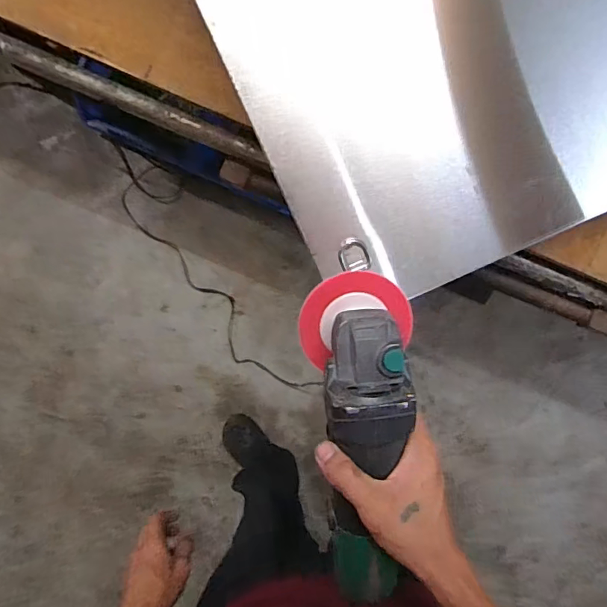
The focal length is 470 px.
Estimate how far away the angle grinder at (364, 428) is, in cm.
38.0
